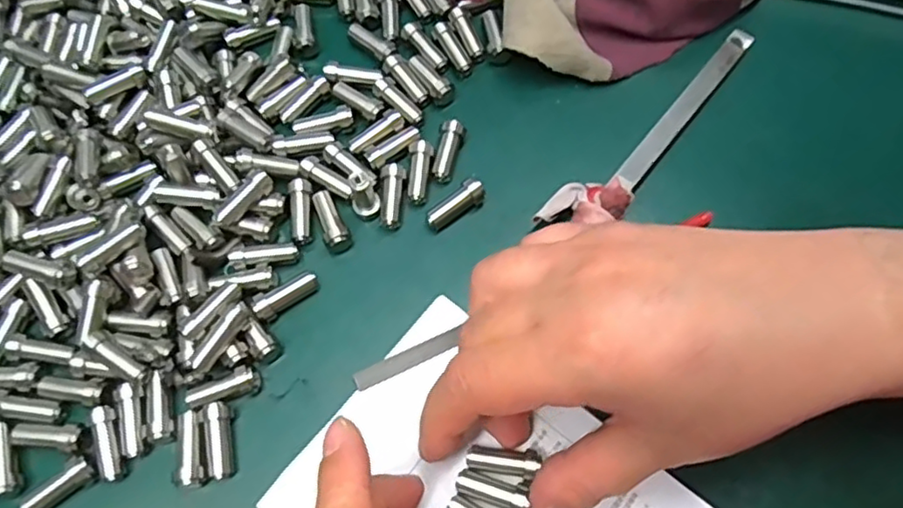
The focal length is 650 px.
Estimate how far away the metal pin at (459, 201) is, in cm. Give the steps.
Endpoints: (430, 229), (483, 184)
Real span ≈ 2.9 cm
Span in the image = √((483 - 430)² + (229 - 184)²) = 70 px
Depth = focal length × real span / span in the image = 650 × 2.9 / 70 = 26.9 cm
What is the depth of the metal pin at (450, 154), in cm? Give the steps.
Endpoints: (456, 118), (442, 183)
Real span ≈ 2.9 cm
Span in the image = √((456 - 442)² + (183 - 118)²) = 66 px
Depth = focal length × real span / span in the image = 650 × 2.9 / 66 = 28.6 cm
